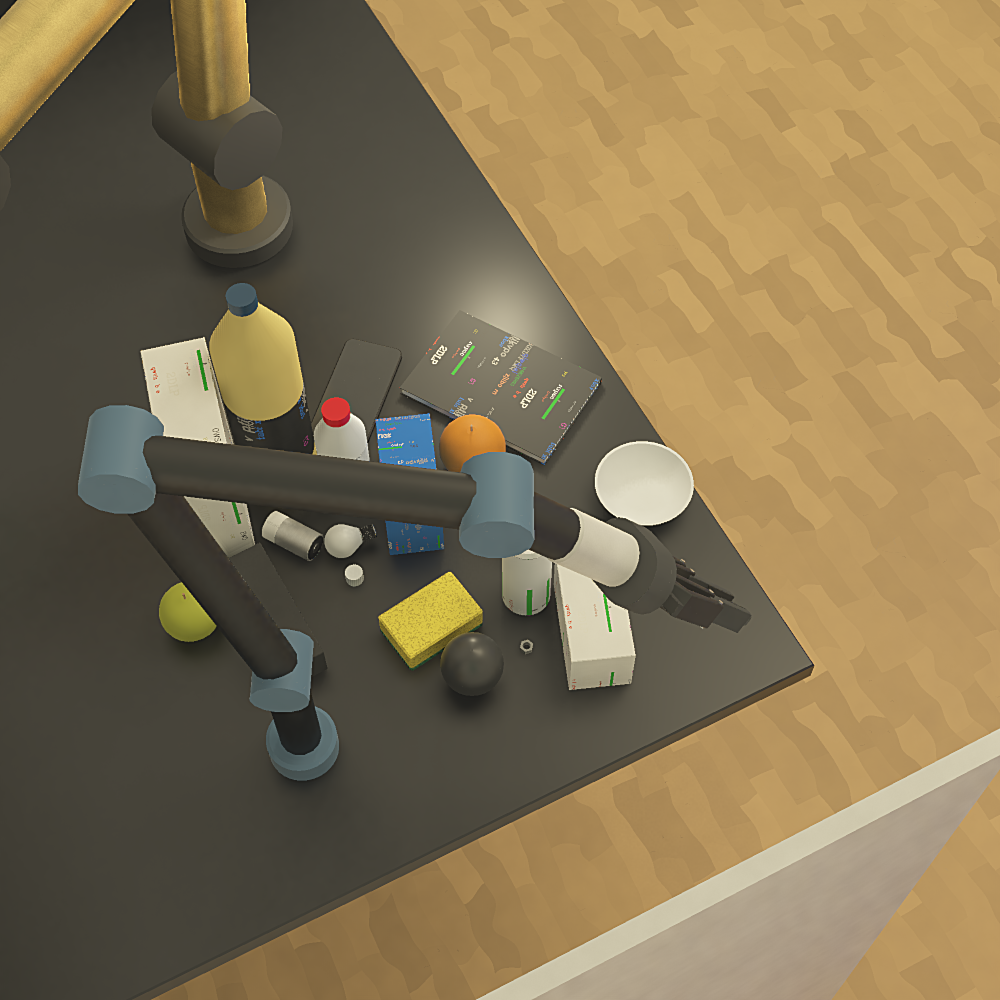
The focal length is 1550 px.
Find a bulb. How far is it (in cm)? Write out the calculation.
Location: (347, 539)
Edges: (324, 541), (367, 541)
Span in the image = 367 - 324 = 43 px
Actual span ~ 4.8 cm
Distance = focal length * actual span / span in the image = 1550 * 4.8 / 43 = 173.0 cm
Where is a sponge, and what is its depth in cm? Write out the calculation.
Location: (430, 620)
Edges: (392, 645), (469, 595)
Span in the image = sqrt((469 - 392)**2 + (645 - 595)**2) = 92 px
Actual span ~ 10.0 cm
Distance = focal length * actual span / span in the image = 1550 * 10.0 / 92 = 168.5 cm
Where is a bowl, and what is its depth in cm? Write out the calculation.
Location: (644, 483)
Edges: (598, 466), (690, 499)
Span in the image = sqrt((690 - 598)**2 + (499 - 466)**2) = 98 px
Actual span ~ 11.1 cm
Distance = focal length * actual span / span in the image = 1550 * 11.1 / 98 = 175.6 cm
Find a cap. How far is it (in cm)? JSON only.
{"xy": [354, 575], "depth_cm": 170.3}
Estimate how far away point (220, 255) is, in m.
1.927
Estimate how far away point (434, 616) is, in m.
1.656
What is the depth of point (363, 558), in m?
1.731
